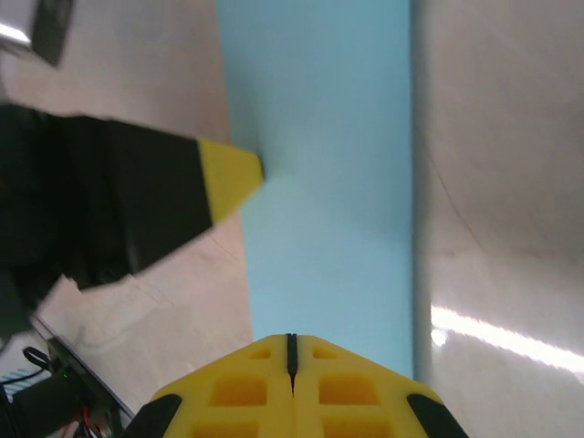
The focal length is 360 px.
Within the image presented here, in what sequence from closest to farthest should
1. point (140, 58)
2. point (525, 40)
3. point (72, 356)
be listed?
point (525, 40), point (140, 58), point (72, 356)

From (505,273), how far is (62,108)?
0.36 meters

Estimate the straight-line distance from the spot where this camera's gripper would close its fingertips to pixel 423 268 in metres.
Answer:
0.06

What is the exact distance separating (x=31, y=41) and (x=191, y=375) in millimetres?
123

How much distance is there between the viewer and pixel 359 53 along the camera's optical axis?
0.419ft

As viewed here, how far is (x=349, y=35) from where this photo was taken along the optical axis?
0.422 ft

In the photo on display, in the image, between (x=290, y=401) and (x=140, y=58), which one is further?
(x=140, y=58)

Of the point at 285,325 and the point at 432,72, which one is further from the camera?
the point at 285,325

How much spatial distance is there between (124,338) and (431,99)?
1.071 feet

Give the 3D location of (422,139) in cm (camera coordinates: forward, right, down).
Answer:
(11.9, 4.5, -2.7)

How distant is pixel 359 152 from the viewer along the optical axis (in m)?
0.14

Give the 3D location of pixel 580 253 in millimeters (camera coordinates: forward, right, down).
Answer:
(98, 81, 9)

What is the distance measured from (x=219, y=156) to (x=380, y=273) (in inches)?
3.12

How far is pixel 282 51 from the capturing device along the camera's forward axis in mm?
149

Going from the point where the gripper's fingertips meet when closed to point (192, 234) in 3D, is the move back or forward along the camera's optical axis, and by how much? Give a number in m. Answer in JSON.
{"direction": "forward", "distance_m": 0.049}

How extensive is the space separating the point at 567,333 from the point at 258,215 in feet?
0.42

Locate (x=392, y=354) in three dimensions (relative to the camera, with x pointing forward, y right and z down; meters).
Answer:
(0.144, 0.042, 0.054)

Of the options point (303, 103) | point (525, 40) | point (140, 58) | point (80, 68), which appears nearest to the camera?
point (525, 40)

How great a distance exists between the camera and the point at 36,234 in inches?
4.10

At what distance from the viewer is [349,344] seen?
0.16m

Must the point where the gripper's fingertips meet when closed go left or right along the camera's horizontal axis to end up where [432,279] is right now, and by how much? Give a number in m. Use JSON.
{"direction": "right", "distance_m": 0.050}

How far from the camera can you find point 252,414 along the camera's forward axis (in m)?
0.06

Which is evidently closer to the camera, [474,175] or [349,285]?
[474,175]

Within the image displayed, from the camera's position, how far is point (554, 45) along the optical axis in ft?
0.30

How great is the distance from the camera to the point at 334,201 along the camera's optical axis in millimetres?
148

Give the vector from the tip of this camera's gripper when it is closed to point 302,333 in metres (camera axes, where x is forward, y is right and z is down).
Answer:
(0.083, 0.006, 0.021)

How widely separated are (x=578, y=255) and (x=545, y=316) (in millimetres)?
21
